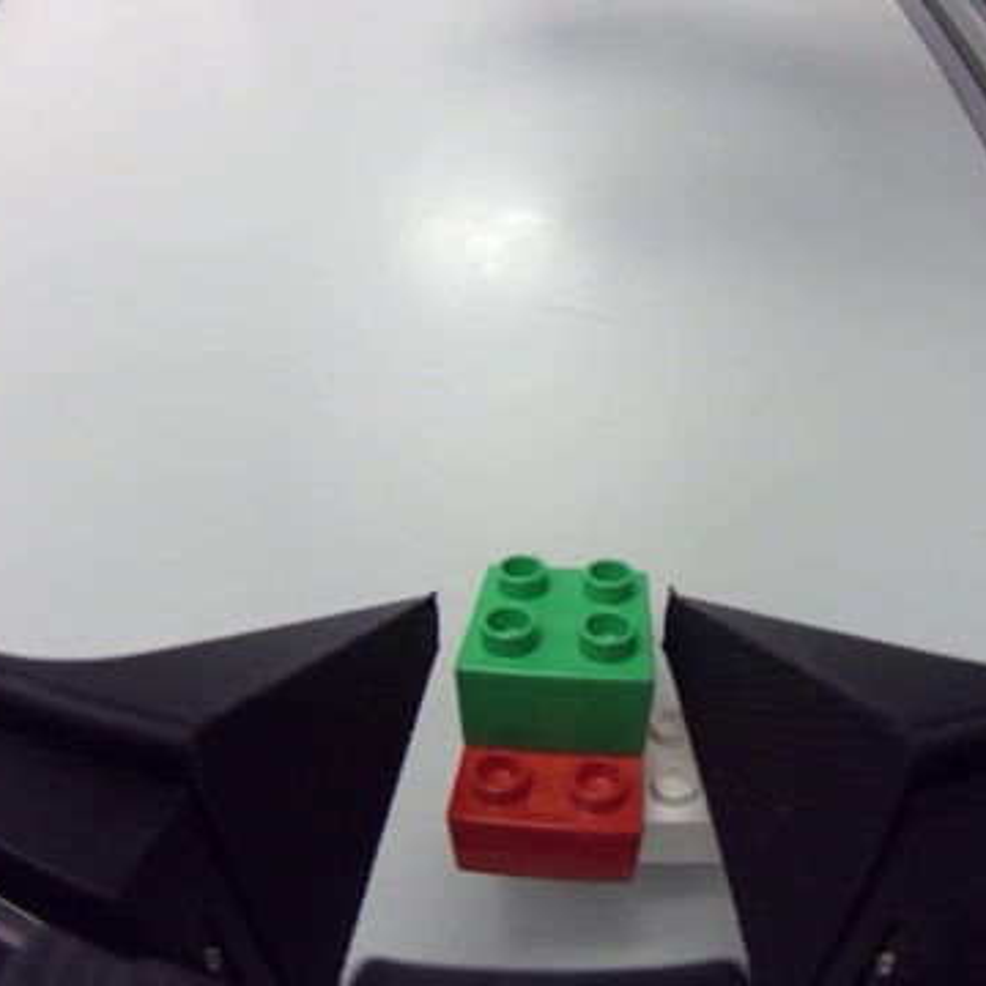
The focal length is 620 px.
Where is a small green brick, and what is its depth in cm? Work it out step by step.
Position in the image: (554, 672)
Edges: (462, 651), (650, 658)
Span in pixels = sqrt((650 - 462)^2 + (658 - 651)^2) = 188 px
Physical span ≈ 3.8 cm
Depth = focal length * physical span / span in pixels = 620 * 3.8 / 188 = 12.5 cm
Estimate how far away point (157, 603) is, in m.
0.158
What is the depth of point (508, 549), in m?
0.157
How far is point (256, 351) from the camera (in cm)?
18.0
